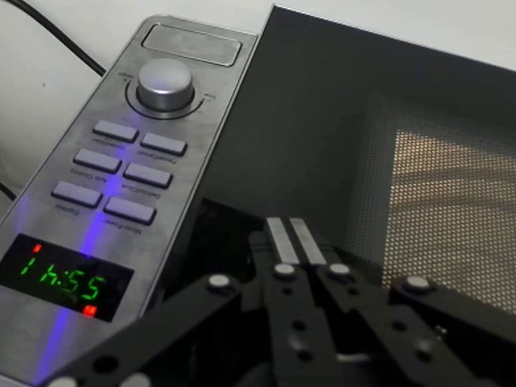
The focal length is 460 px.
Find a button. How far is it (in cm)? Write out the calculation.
Location: (97, 160)
Edge pixels: (76, 155), (118, 167)
Apparent size = sqrt((118 - 76)^2 + (167 - 155)^2) = 44 px
True size: about 2.2 cm
Depth = focal length * true size / apparent size = 460 * 2.2 / 44 = 23.0 cm
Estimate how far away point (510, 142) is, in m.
0.244
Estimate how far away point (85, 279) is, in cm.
19.2
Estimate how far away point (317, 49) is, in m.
0.275
